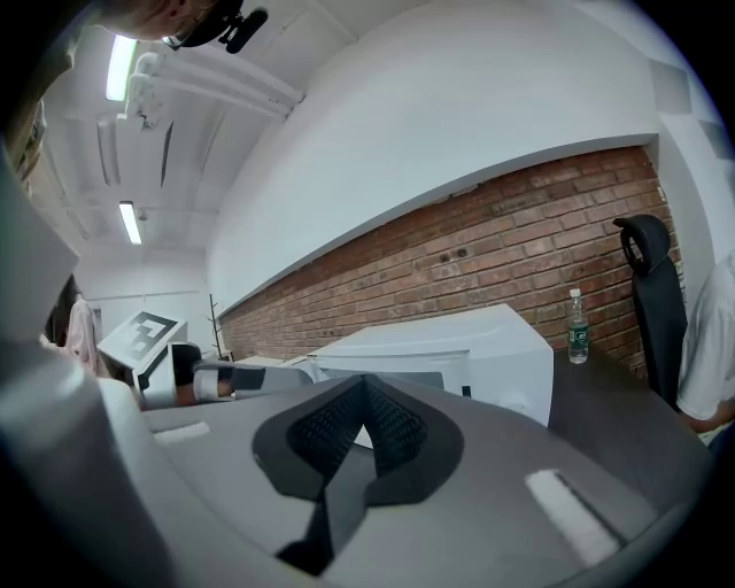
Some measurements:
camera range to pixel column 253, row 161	1381mm
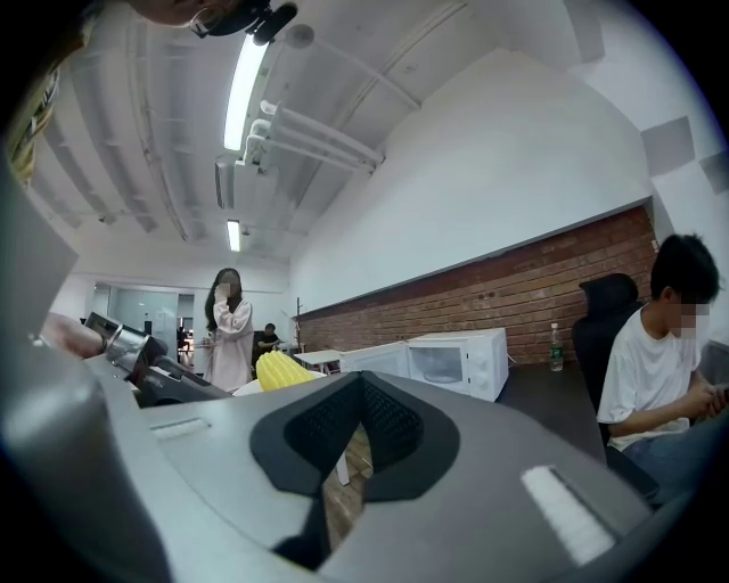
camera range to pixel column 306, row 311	3247mm
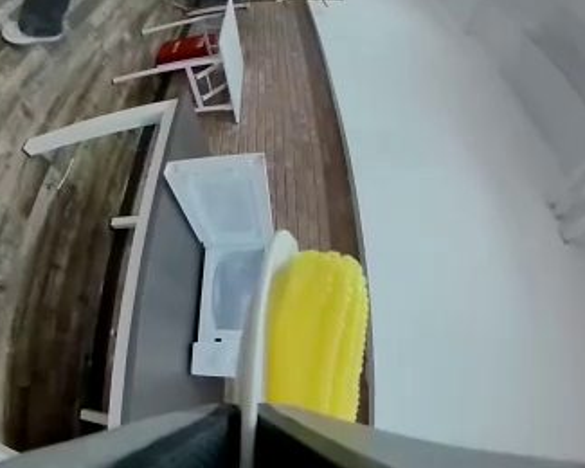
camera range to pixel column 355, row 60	2036mm
